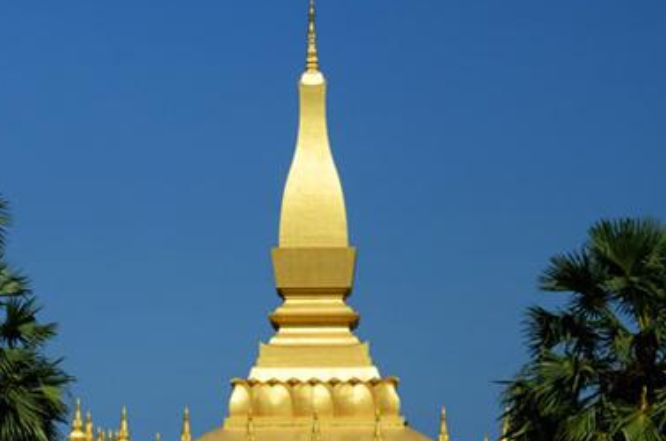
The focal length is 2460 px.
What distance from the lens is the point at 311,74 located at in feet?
261

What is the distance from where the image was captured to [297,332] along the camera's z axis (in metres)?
77.4

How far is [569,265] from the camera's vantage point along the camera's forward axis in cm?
3991

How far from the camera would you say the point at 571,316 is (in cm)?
3982

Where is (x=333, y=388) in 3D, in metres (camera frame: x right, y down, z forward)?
(0.00, 5.17, 75.42)

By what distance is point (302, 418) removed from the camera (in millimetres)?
74777

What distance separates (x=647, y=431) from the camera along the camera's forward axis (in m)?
37.7

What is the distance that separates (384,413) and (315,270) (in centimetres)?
531

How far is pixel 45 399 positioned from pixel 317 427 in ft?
83.8

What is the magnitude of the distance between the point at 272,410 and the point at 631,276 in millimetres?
36742

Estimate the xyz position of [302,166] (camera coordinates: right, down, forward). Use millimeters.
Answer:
(-963, -1724, 78934)

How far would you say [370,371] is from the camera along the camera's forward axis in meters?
76.3

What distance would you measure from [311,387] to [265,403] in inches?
58.7

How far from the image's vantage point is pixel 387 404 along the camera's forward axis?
75941 mm

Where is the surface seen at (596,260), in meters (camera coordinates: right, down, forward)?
(4.22, 0.64, 39.84)

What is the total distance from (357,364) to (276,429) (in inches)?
145

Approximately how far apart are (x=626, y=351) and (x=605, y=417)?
3.88 ft

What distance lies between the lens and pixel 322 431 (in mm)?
74111
